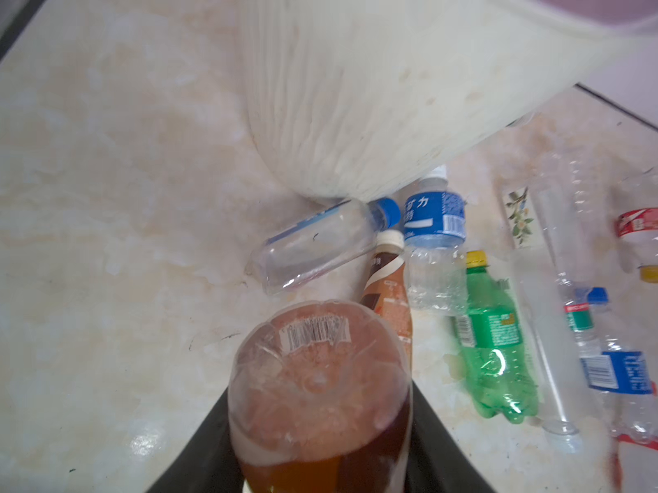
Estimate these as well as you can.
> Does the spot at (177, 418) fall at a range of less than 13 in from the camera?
yes
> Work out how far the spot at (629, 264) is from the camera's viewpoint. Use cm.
It's roughly 45.0 cm from the lens.
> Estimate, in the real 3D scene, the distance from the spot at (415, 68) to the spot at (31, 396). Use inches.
Roughly 14.0 in in a straight line.
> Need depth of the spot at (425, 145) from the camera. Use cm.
I'd estimate 17.7 cm.
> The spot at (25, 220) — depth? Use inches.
Close to 9.5 in.
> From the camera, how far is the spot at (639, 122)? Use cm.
The camera is 53.6 cm from the spot at (639, 122).
